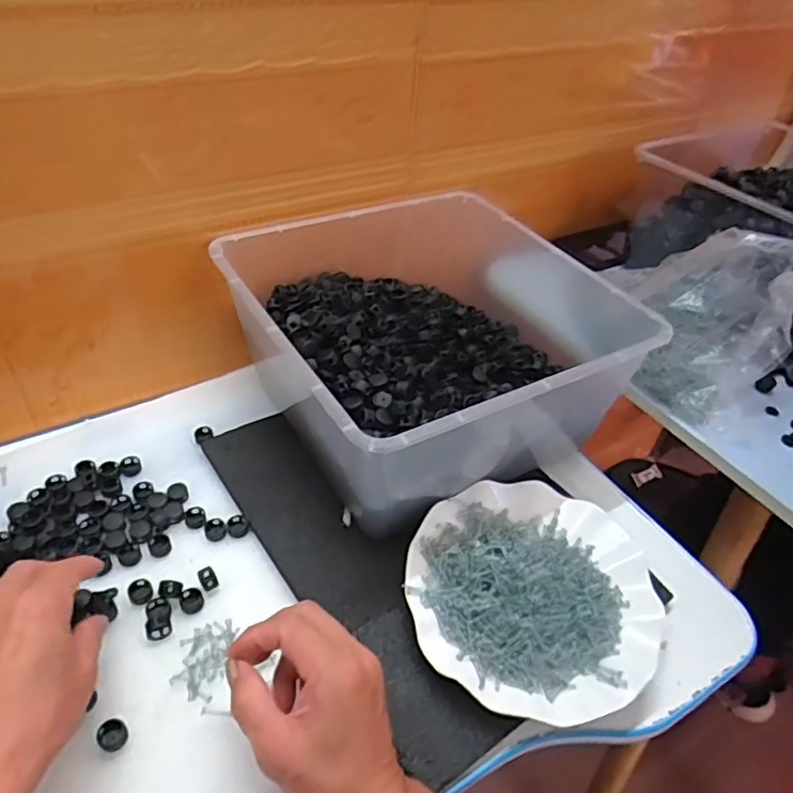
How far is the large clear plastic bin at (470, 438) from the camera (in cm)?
59.7
